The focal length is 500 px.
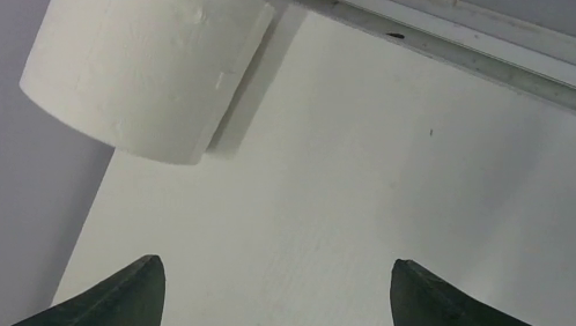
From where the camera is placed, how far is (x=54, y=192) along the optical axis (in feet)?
1.17

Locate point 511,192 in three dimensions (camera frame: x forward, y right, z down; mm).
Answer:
(233, 104, 14)

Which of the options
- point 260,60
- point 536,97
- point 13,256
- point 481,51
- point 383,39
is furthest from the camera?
point 13,256

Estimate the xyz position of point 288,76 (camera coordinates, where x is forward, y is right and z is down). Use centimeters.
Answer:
(30.9, 0.0, -5.1)

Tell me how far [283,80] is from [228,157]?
0.06m

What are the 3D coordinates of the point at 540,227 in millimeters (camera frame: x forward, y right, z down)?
(224, 114, 29)

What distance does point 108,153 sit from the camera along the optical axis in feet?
1.25

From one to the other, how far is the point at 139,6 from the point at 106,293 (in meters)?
0.17

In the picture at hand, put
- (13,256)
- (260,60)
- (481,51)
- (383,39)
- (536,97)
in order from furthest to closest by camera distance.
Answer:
(13,256), (260,60), (383,39), (481,51), (536,97)

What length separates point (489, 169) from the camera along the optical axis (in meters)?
0.24

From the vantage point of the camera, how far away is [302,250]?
28.7 cm

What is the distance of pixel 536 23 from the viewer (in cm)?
24.5

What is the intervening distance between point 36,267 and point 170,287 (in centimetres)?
12.0

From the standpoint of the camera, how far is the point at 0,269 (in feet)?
1.15

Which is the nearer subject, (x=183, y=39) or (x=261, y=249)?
(x=183, y=39)

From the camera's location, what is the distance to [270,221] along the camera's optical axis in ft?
0.99

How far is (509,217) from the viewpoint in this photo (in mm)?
232

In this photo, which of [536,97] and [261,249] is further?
[261,249]

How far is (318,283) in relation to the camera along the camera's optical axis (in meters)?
0.28

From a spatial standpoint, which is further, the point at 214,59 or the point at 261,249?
the point at 261,249

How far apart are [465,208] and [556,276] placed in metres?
0.05

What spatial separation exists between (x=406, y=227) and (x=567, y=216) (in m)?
0.07

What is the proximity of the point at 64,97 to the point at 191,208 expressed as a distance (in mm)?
114
